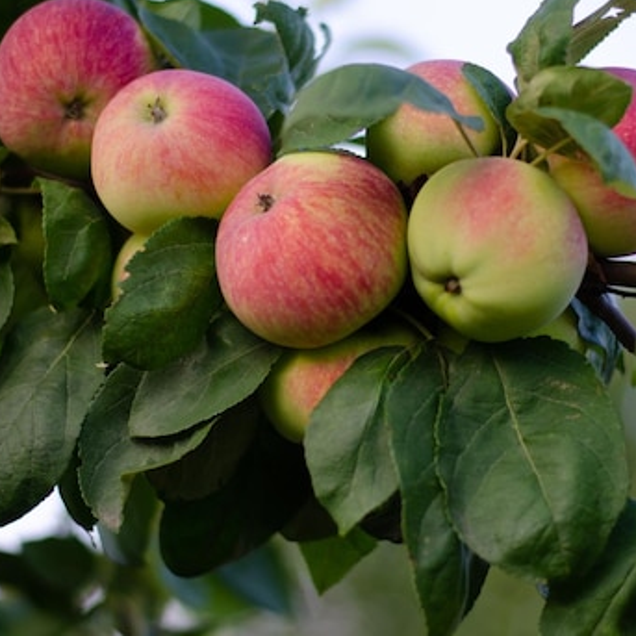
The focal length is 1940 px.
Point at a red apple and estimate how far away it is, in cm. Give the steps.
Location: (312, 249)
Edge pixels: (245, 325), (379, 171)
Size in the image = √((379 − 245)² + (325 − 171)²) = 204 px
Physical size ≈ 7.2 cm
Distance from the camera = focal length × physical size / size in the image = 1940 × 7.2 / 204 = 68.5 cm
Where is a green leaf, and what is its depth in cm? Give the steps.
Location: (527, 462)
Edge pixels: (508, 343), (555, 577)
Size in the image = √((555 − 508)² + (577 − 343)²) = 239 px
Physical size ≈ 8.0 cm
Distance from the camera = focal length × physical size / size in the image = 1940 × 8.0 / 239 = 64.9 cm
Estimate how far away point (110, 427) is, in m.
0.71
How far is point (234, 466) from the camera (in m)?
0.74
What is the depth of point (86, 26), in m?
0.79
